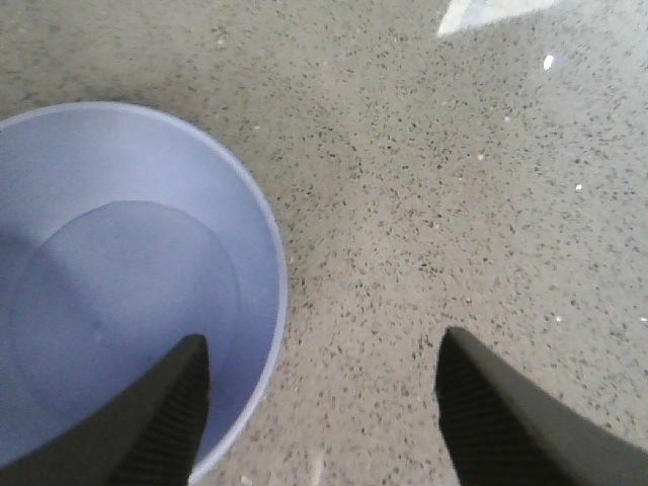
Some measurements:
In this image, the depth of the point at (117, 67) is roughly 0.284 meters.
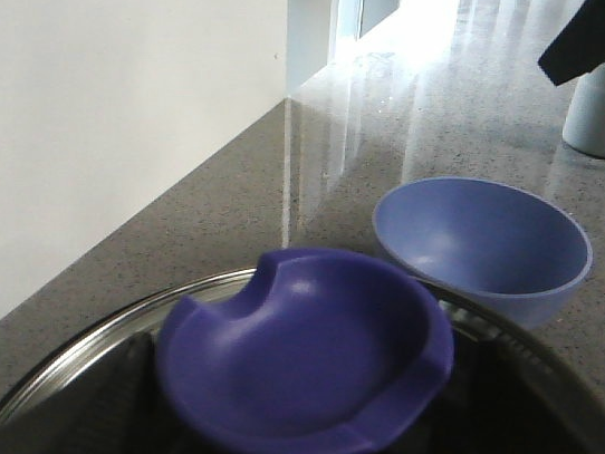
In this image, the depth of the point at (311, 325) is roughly 0.127 meters.
